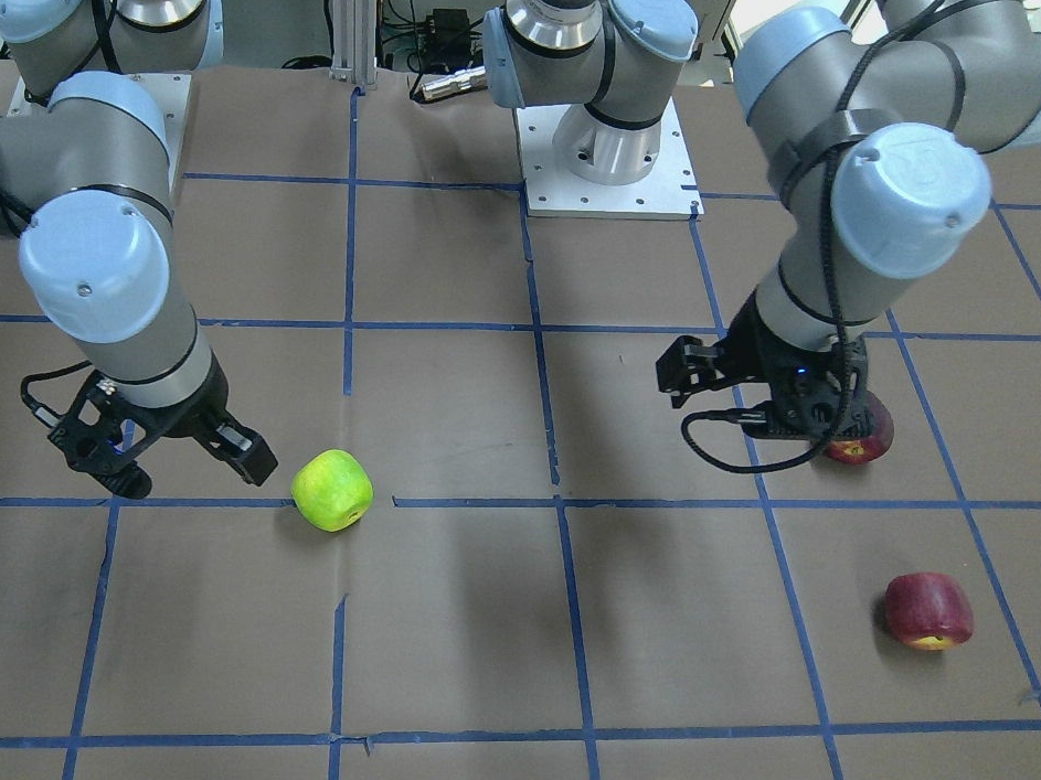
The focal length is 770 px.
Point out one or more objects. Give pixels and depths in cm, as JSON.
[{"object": "silver metal cylinder", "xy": [452, 83], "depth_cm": 117.5}, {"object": "aluminium frame post", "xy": [352, 18], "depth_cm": 109.9}]
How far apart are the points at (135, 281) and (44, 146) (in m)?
0.128
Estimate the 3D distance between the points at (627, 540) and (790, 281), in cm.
41.6
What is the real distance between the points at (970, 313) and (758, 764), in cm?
68.5
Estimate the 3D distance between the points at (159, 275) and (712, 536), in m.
0.673
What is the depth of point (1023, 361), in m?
0.990
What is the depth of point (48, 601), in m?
0.786
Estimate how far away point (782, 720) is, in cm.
76.1
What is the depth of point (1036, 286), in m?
1.049
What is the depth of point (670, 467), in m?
0.895
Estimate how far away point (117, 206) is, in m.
0.439
